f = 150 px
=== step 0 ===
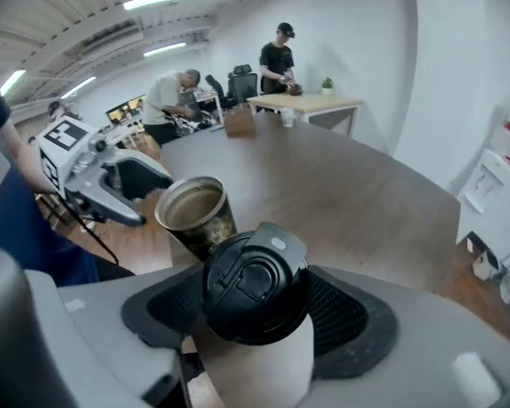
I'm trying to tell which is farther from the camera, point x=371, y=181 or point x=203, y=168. point x=203, y=168
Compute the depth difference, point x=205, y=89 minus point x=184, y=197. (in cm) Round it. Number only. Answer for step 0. 277
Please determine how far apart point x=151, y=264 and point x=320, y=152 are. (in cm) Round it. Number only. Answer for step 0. 159
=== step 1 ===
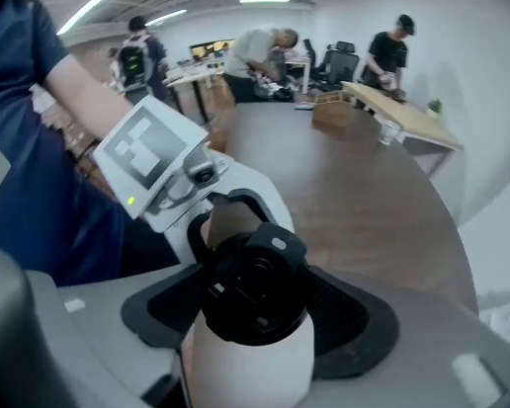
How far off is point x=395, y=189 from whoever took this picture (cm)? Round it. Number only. 36
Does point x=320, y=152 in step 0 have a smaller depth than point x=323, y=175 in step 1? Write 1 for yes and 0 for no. 0
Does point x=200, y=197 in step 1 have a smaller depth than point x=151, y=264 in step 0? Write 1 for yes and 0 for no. 1
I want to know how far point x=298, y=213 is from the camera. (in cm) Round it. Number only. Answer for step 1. 34
